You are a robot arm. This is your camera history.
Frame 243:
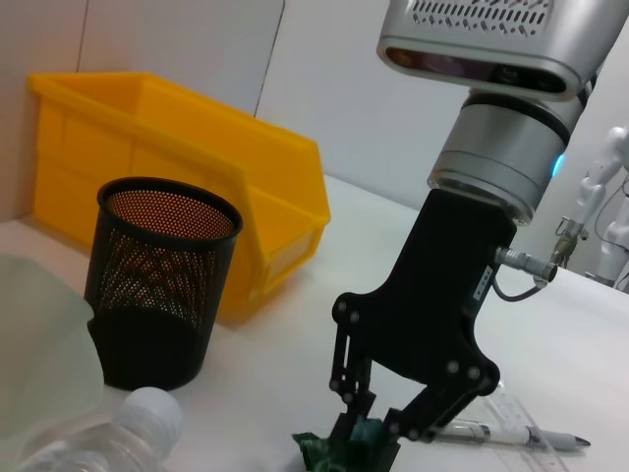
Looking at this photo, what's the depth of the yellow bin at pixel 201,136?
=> 55.4 cm
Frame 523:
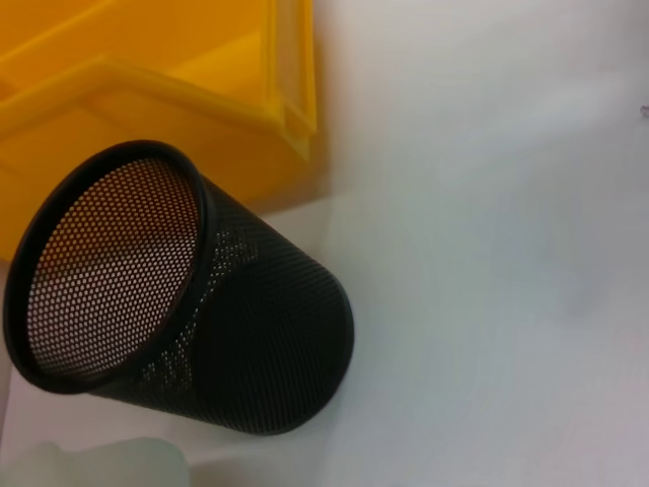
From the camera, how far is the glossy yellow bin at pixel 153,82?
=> 21.9 cm
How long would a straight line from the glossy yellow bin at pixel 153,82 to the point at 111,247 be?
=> 6.1 cm
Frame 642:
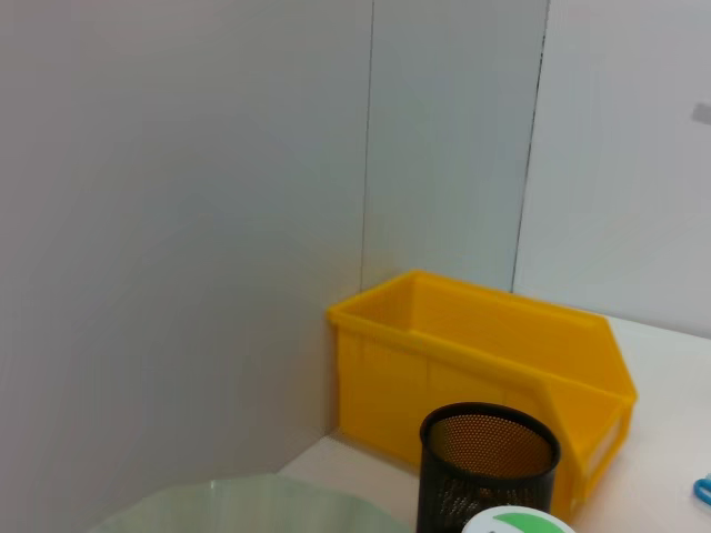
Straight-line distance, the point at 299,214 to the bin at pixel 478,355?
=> 16.5 cm
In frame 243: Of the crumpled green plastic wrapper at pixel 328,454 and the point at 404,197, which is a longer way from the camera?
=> The point at 404,197
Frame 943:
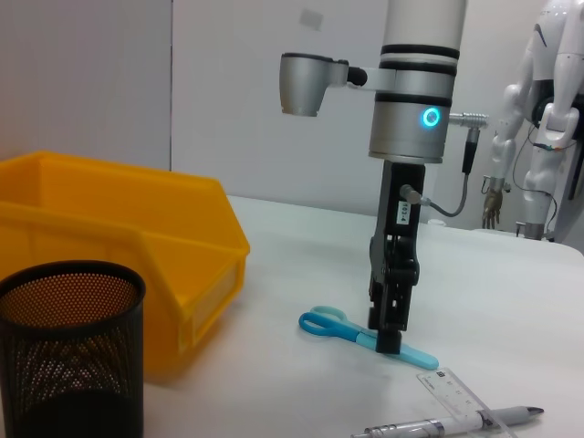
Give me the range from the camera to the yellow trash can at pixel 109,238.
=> 37.9 cm
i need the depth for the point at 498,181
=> 231.8 cm
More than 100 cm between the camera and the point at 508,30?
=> Yes
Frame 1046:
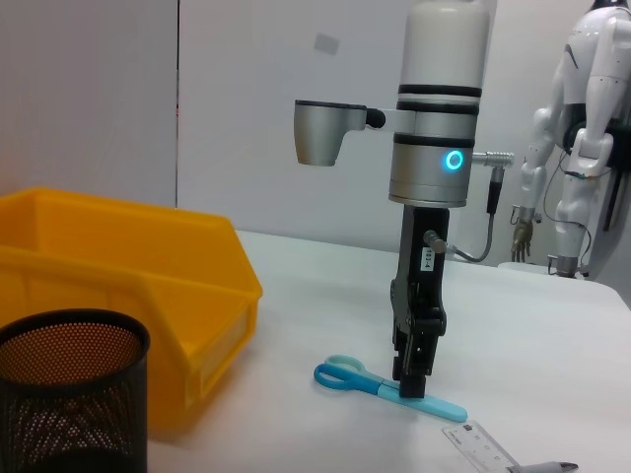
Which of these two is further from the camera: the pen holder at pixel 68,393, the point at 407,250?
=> The point at 407,250
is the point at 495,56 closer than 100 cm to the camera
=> No
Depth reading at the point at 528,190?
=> 231.5 cm
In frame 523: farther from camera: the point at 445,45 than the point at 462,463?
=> Yes
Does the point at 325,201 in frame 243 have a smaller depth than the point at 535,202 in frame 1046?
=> Yes
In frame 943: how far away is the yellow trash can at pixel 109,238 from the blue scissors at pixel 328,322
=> 21.0 cm
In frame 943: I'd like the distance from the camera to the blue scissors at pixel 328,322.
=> 49.5 cm
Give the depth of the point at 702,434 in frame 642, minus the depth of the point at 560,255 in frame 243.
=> -173.7 cm
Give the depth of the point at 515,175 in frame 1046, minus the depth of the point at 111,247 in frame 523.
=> 218.7 cm
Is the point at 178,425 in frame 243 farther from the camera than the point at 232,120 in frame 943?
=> No
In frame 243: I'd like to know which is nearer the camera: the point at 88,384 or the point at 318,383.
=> The point at 88,384
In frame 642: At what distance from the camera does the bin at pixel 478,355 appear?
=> 48.2 cm
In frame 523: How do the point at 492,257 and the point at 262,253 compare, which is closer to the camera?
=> The point at 262,253
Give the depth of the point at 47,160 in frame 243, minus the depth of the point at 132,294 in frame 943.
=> 13.0 cm
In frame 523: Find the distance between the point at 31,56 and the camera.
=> 37.4 cm
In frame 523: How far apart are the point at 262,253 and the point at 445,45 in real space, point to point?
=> 15.6 cm
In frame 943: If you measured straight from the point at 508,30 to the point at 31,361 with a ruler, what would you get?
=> 234.8 cm
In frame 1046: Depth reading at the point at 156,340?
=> 38.2 cm
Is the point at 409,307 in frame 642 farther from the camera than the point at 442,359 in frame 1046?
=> Yes
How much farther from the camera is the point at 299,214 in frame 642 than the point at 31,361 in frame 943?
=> 21.2 cm
